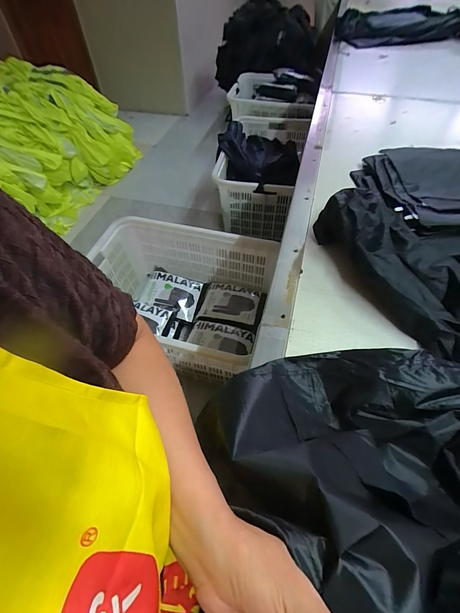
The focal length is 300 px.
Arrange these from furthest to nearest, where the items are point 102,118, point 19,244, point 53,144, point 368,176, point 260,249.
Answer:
point 102,118 → point 53,144 → point 260,249 → point 368,176 → point 19,244

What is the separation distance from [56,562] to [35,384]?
3.23 inches

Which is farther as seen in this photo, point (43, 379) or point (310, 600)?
point (310, 600)

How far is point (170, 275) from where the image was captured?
56.89 inches

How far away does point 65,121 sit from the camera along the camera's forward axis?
6.075 ft

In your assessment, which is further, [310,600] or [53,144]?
[53,144]

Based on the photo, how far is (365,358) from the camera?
0.443m

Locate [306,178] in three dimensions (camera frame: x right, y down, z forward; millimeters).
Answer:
(207, -348, 825)

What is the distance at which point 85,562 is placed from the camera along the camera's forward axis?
15.3 centimetres

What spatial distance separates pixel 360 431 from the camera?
1.264 ft

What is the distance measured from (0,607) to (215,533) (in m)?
0.127

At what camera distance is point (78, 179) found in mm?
1912

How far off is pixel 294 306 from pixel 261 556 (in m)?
0.400

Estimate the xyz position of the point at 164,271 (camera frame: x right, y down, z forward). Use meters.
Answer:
(-0.315, -0.170, 1.460)

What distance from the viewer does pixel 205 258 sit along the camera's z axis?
1404 millimetres

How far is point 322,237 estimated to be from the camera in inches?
25.38

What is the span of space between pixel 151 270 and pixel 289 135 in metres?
1.352

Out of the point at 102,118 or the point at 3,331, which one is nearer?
the point at 3,331

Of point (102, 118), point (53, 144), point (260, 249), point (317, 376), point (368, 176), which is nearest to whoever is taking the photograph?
point (317, 376)

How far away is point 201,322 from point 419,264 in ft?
3.069

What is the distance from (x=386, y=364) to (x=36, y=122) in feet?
6.914

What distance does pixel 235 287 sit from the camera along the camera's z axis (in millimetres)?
1438

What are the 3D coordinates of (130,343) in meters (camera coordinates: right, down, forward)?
(-0.095, 0.035, 0.290)
